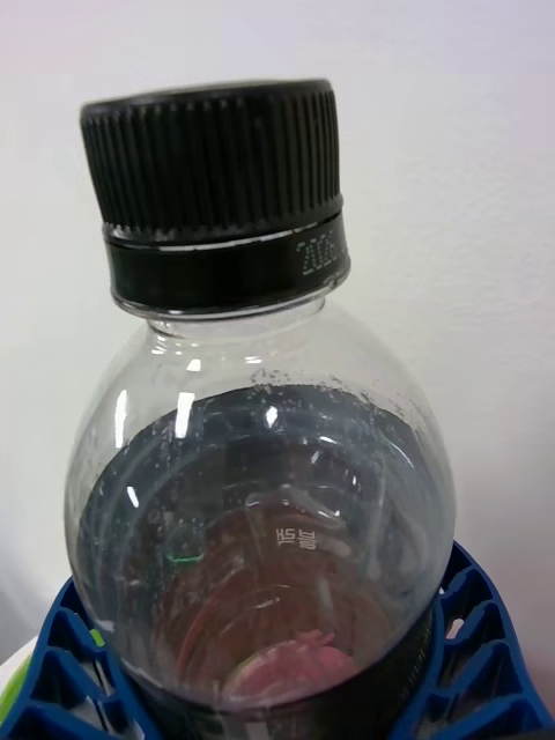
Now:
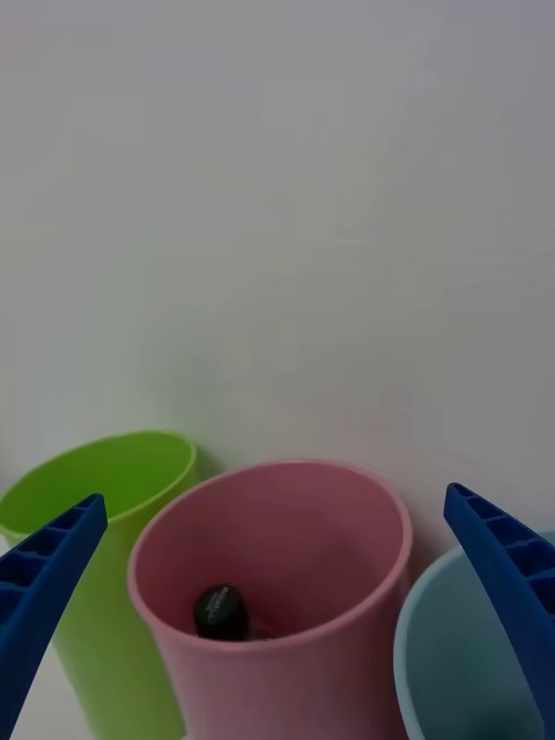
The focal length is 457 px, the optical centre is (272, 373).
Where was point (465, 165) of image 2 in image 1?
out of view
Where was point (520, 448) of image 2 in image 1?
out of view
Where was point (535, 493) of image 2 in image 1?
out of view
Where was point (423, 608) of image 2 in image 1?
out of view
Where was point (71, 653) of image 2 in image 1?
out of view
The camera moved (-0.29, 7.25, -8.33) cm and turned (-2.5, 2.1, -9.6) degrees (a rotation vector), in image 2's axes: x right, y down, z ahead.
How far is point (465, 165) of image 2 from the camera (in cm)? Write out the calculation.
In image 1: out of view, so can't triangulate
Depth ≈ 23.4 cm
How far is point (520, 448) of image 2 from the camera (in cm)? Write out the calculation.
In image 1: out of view, so can't triangulate
Depth ≈ 26.0 cm
